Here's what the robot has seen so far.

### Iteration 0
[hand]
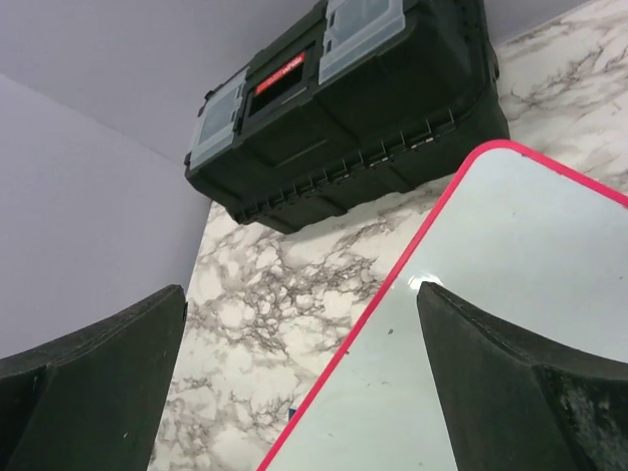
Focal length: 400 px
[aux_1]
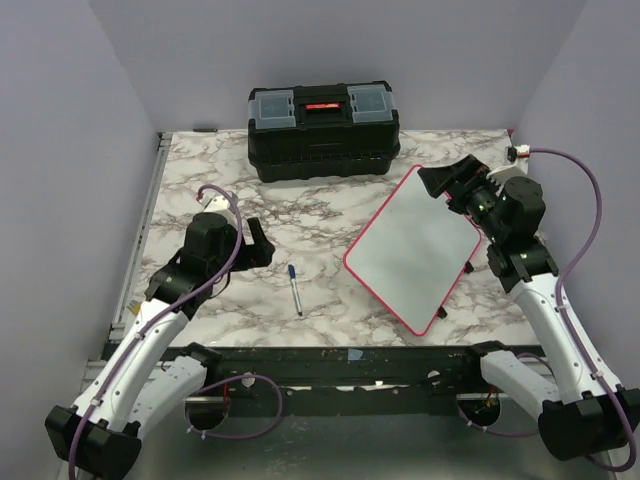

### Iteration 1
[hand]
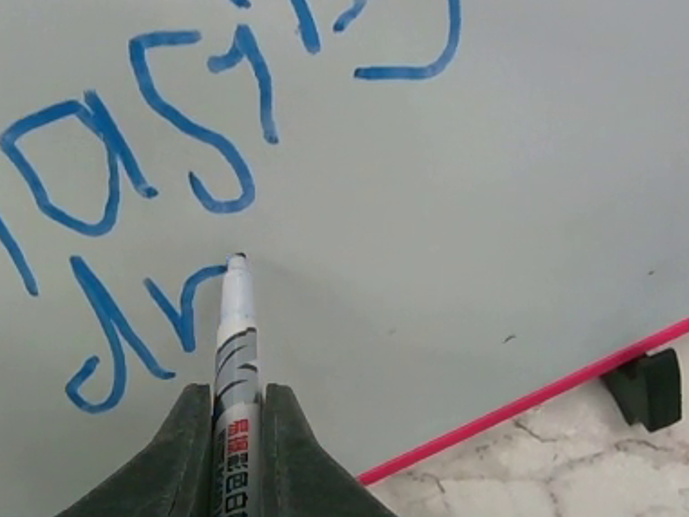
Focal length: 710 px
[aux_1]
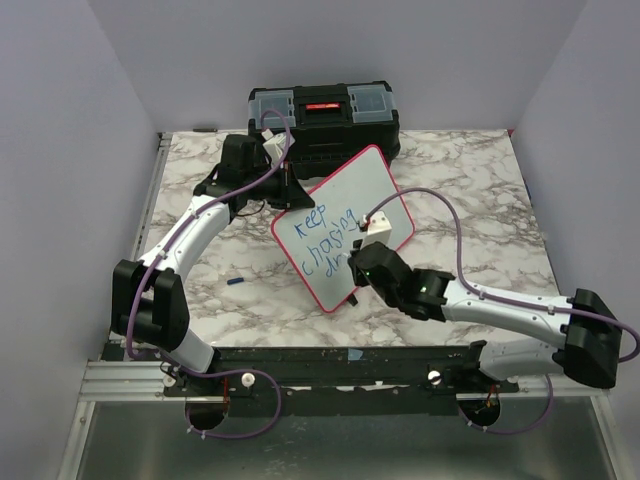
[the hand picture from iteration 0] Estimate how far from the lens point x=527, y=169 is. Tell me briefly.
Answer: Approximately 26.8 cm.
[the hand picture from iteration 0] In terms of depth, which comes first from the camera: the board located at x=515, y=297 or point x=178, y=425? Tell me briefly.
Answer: It's the board located at x=515, y=297.
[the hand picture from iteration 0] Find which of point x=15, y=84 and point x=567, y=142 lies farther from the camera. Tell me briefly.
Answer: Looks like point x=15, y=84.
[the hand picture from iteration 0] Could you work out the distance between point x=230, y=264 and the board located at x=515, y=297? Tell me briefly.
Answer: 61.4 cm
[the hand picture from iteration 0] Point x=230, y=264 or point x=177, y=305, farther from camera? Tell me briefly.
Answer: Point x=230, y=264 is further away.
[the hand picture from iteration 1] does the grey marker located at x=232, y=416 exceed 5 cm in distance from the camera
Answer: Yes.
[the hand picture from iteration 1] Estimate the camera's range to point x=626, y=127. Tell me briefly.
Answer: Roughly 22.3 cm.
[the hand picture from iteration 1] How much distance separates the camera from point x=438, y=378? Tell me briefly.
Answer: Point x=438, y=378 sits about 24.5 cm away.
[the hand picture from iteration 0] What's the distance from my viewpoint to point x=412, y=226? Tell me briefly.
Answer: 51.5 cm, roughly.
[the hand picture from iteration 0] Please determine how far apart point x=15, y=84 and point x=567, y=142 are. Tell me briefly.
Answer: Somewhere around 94.1 cm.
